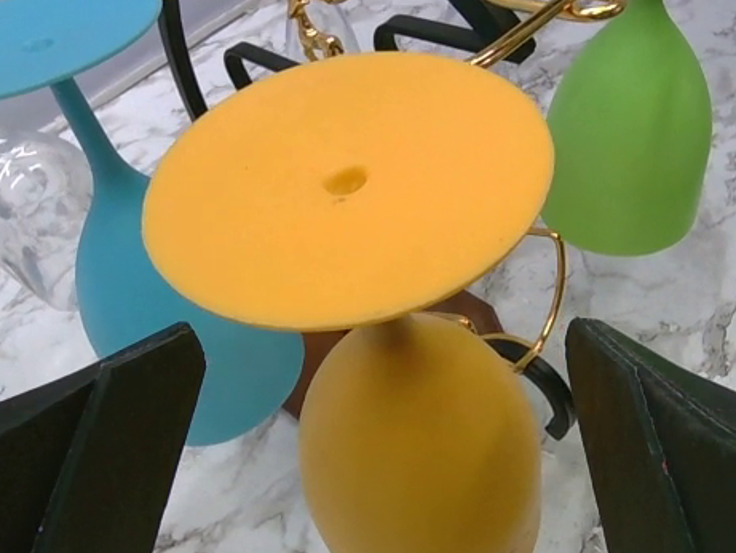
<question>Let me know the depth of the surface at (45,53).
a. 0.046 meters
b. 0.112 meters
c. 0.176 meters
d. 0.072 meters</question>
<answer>c</answer>
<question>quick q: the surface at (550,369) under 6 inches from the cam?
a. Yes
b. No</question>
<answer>b</answer>
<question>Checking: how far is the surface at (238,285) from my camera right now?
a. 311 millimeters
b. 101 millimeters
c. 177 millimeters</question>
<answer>b</answer>
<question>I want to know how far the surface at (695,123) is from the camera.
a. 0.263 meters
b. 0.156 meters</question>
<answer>a</answer>
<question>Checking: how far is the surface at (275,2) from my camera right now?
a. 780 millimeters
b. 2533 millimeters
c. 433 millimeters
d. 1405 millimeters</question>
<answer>a</answer>
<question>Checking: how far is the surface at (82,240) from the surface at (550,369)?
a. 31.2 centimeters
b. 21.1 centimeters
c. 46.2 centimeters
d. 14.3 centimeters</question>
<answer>b</answer>
